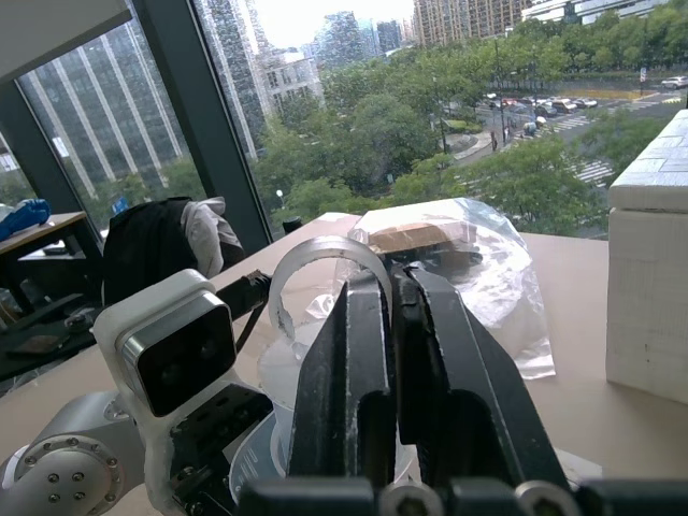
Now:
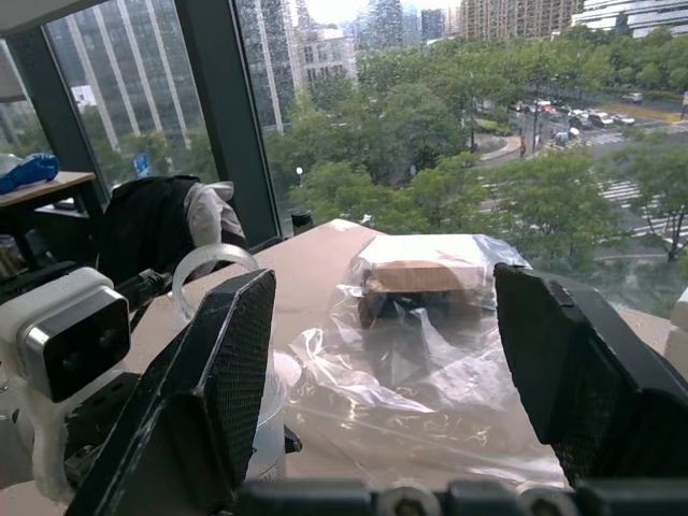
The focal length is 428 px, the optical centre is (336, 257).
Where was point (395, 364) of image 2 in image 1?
hidden
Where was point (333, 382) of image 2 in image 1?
hidden
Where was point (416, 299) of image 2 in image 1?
[411, 255]
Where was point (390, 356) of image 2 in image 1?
hidden
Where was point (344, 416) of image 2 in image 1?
hidden
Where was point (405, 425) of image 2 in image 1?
hidden
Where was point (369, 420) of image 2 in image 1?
hidden
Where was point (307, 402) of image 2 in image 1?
hidden
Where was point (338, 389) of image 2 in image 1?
hidden
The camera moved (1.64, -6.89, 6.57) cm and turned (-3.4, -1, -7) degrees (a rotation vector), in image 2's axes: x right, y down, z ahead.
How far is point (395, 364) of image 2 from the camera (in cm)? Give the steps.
Same point in image 1: hidden, so can't triangulate
Depth ≈ 39.1 cm
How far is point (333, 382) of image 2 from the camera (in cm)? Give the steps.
Same point in image 1: hidden, so can't triangulate
Depth ≈ 39.6 cm
